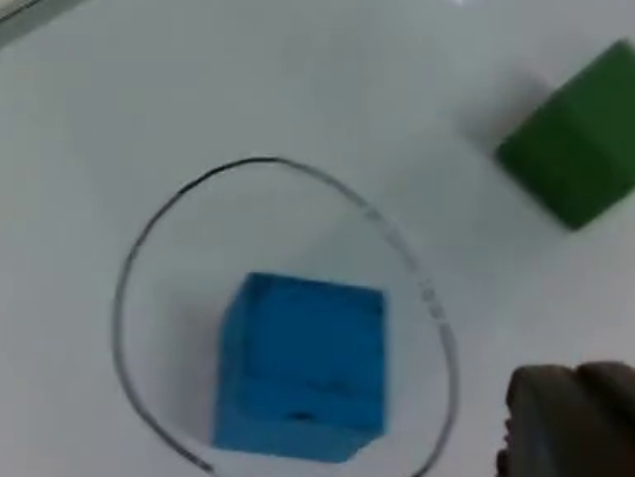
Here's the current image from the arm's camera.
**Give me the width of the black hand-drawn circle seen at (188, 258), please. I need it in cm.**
I'd put it at 14.0 centimetres.

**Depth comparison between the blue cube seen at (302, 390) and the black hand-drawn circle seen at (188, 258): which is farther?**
My answer is the black hand-drawn circle.

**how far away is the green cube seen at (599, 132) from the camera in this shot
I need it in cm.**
Roughly 39.7 centimetres from the viewpoint.

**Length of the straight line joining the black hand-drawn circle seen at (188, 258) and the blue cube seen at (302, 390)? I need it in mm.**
Looks like 88 millimetres.

